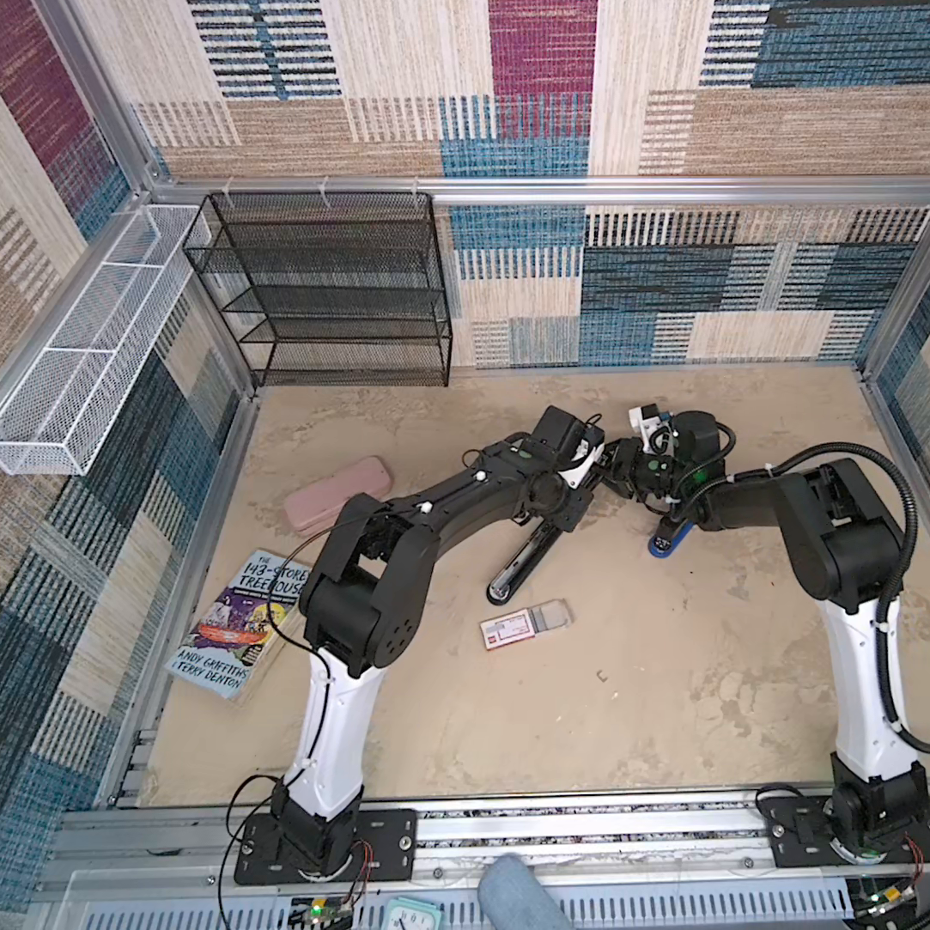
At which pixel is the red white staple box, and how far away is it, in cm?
(513, 627), 90.5 cm
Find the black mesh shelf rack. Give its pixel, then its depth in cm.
(317, 288), 112.5 cm
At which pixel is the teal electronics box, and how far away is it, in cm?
(409, 912), 68.6 cm
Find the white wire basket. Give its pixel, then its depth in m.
(61, 414), 0.718 m
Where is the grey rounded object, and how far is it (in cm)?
(513, 896), 68.8 cm
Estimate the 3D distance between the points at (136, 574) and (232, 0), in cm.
75.3
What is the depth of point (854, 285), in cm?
115.9
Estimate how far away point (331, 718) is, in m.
0.587
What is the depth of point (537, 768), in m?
0.801
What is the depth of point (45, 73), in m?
0.773
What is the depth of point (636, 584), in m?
0.962
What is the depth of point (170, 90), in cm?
86.1
